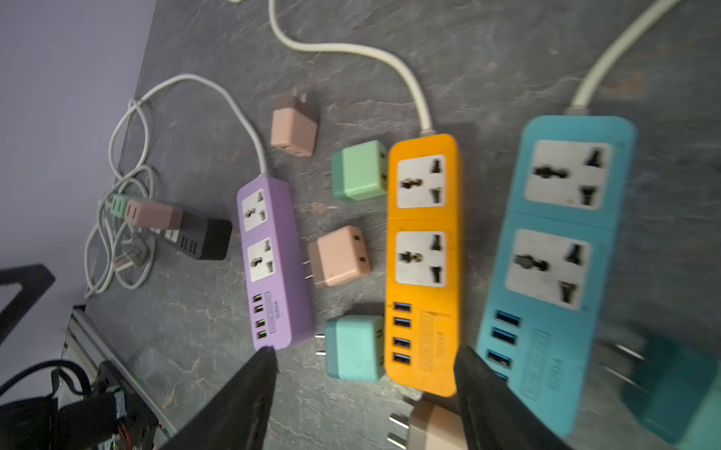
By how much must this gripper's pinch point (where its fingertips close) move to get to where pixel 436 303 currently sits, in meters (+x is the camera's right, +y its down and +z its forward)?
(0.048, 0.001, 0.069)

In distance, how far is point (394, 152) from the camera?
0.628 feet

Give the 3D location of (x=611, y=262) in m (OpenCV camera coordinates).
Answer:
(0.145, 0.025, 0.148)

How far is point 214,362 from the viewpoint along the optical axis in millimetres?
309

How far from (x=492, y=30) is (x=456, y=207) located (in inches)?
5.55

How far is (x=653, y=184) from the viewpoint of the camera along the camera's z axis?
0.144m

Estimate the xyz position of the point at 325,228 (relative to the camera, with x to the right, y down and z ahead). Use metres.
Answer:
(-0.038, 0.011, 0.254)

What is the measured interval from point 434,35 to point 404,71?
40 mm

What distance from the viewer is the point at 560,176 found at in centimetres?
14.0

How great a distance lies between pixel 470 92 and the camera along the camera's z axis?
20.1 centimetres

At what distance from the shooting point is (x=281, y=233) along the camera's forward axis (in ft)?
0.819

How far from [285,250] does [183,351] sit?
24.1cm

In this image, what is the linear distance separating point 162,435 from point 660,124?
1.935 ft

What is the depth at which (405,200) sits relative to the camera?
182mm

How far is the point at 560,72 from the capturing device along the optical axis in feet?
0.569

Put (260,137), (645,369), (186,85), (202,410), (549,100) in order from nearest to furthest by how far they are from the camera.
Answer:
1. (202,410)
2. (645,369)
3. (549,100)
4. (260,137)
5. (186,85)

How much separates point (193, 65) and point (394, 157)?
451 mm

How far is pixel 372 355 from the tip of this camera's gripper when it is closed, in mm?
101

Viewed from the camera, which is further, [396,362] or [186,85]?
[186,85]

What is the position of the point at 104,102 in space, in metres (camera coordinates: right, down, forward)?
(-0.561, -0.232, 0.546)

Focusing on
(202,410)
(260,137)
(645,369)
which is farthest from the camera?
(260,137)

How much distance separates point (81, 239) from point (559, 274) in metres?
0.848

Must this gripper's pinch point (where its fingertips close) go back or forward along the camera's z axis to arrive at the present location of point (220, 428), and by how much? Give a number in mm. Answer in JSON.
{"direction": "back", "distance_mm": 36}

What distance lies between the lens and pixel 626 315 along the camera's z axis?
0.143m

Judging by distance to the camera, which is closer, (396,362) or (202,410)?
(202,410)

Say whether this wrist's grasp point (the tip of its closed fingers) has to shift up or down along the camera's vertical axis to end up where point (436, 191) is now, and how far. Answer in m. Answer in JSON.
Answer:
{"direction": "up", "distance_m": 0.067}
